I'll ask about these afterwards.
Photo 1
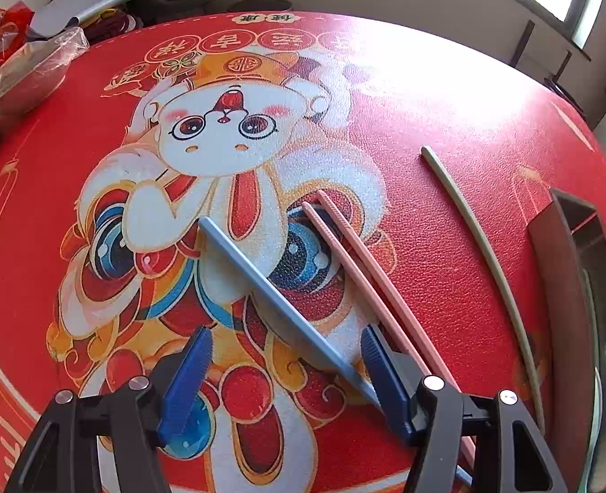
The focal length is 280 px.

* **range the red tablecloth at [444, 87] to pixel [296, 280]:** 27 centimetres
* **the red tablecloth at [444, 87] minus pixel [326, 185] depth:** 8 centimetres
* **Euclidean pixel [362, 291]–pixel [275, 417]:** 7 centimetres
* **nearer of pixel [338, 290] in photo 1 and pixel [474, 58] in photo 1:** pixel [338, 290] in photo 1
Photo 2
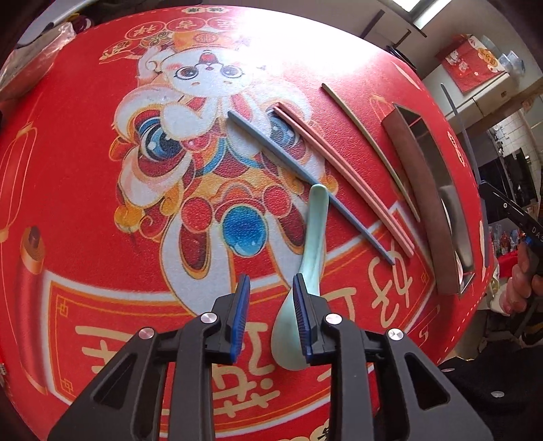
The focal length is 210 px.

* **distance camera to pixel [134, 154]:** 14 centimetres
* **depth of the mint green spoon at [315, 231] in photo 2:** 17 centimetres
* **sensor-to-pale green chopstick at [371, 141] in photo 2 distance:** 23 centimetres
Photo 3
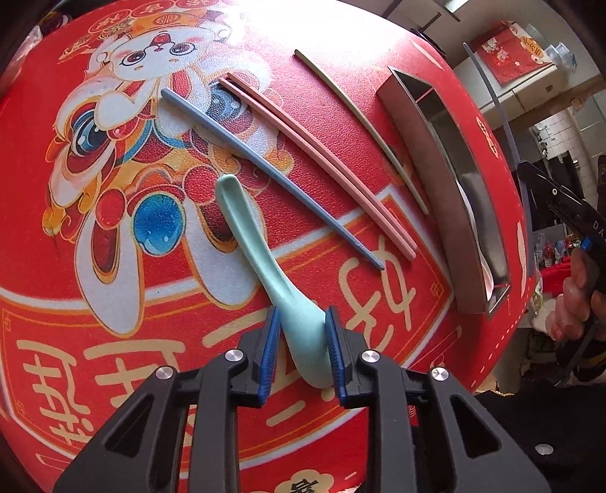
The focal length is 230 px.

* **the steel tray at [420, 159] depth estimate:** 20 centimetres
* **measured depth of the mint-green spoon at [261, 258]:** 13 centimetres
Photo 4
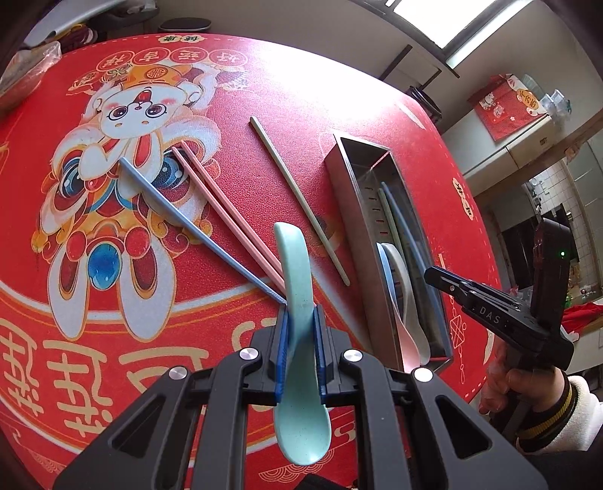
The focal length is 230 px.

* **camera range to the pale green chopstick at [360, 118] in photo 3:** 19 centimetres
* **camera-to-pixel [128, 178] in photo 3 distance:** 12 centimetres
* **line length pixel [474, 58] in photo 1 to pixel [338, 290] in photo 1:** 47 centimetres
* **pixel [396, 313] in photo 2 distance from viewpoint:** 18 centimetres
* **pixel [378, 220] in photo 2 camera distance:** 20 centimetres
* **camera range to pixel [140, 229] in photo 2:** 13 centimetres
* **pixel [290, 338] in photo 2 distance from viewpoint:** 13 centimetres
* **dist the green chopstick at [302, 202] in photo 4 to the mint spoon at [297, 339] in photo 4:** 15 centimetres
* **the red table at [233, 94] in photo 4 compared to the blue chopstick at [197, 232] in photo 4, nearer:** the blue chopstick
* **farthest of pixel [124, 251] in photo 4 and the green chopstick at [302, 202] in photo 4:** the green chopstick at [302, 202] in photo 4
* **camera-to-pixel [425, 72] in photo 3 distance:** 31 centimetres
